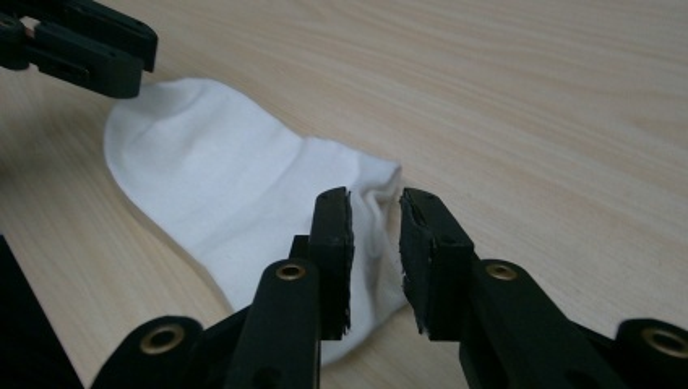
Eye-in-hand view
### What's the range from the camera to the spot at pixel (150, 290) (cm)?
Somewhere near 15.9 centimetres.

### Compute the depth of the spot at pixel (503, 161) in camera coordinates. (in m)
Roughly 0.167 metres from the viewpoint.

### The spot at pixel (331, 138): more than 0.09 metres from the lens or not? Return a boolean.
True

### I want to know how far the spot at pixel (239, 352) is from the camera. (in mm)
50 millimetres, roughly.

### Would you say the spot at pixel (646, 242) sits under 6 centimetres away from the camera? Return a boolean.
False

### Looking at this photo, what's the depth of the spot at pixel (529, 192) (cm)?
I'd estimate 15.6 centimetres.

